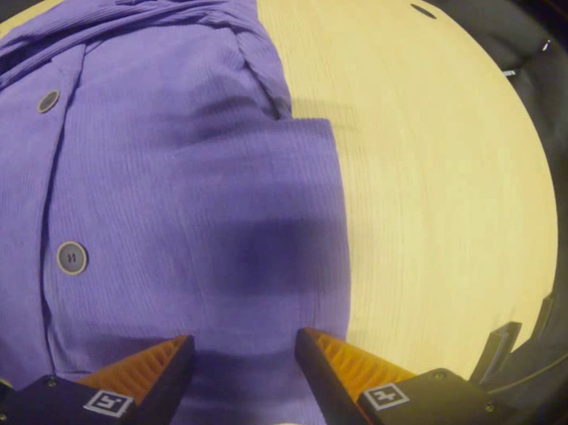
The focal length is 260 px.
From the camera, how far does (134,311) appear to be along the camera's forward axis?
0.112 metres

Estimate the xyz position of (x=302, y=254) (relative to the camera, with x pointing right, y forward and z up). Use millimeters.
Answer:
(10, 129, -24)

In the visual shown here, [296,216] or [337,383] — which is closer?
[337,383]

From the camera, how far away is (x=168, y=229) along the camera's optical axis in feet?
0.399

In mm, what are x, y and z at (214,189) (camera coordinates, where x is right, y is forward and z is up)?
(-35, 126, 13)

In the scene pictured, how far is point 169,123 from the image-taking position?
12.9cm

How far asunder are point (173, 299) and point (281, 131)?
0.116 meters

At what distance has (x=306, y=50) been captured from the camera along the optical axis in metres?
0.171

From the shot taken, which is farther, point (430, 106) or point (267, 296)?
point (430, 106)

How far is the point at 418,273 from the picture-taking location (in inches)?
6.20

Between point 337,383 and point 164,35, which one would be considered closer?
point 337,383

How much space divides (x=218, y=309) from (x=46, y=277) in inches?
4.39

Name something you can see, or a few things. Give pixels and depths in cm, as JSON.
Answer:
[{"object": "shirt", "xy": [145, 194], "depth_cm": 12.2}]

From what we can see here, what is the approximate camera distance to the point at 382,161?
16.4 centimetres

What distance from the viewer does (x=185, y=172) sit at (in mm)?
126

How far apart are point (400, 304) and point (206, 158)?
159mm

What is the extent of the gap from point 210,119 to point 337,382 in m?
0.159

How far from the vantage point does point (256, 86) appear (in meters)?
0.138
